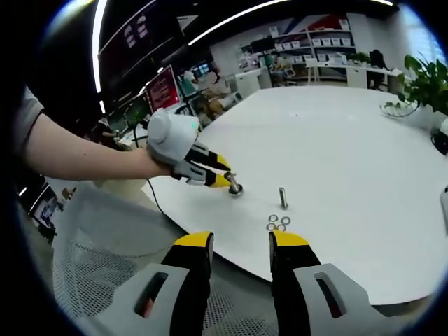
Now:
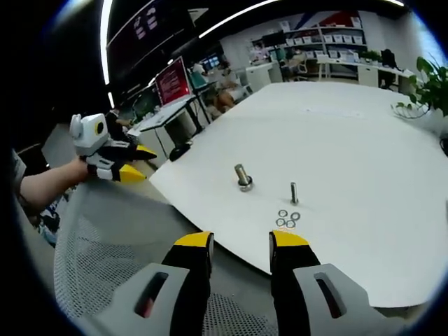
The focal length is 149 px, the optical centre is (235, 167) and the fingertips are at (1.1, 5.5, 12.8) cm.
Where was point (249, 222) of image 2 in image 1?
[241, 229]
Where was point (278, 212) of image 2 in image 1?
[268, 217]
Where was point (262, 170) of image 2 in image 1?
[252, 176]
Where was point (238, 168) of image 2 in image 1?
[227, 176]
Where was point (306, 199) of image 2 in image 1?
[296, 203]
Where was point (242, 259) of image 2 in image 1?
[237, 265]
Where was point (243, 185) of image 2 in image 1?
[233, 193]
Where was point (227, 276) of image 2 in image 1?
[223, 282]
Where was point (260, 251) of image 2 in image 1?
[254, 257]
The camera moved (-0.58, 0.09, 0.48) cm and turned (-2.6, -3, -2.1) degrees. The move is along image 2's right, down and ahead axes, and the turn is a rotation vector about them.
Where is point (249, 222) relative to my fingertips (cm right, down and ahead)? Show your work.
Match in image 1: (241, 229)
Lens distortion: small
With the camera's turn undone = (241, 229) rotated by (2.6, 3, 2.1) degrees = (247, 222)
Disparity in x = 247 - 249 = -2 px, too small to triangulate
Depth ~ 28.2 cm
Right of the camera ~ 2.9 cm
Down from the camera ~ 11.1 cm
Offset = (right, down, depth) - fingertips = (2.9, 11.1, 28.2) - (1.1, 5.5, 12.8) = (1.8, 5.6, 15.4) cm
Would closing now pinch that exact spot? no
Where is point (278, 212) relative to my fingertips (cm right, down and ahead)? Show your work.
Match in image 1: (268, 217)
Lens distortion: small
With the camera's turn undone = (268, 217) rotated by (2.6, 3, 2.1) degrees = (274, 211)
Disparity in x = 274 - 278 = -4 px, too small to triangulate
Depth ~ 27.7 cm
Right of the camera ~ 8.6 cm
Down from the camera ~ 8.9 cm
Offset = (right, down, depth) - fingertips = (8.6, 8.9, 27.7) - (1.1, 5.5, 12.8) = (7.5, 3.4, 14.9) cm
Would closing now pinch that exact spot? no
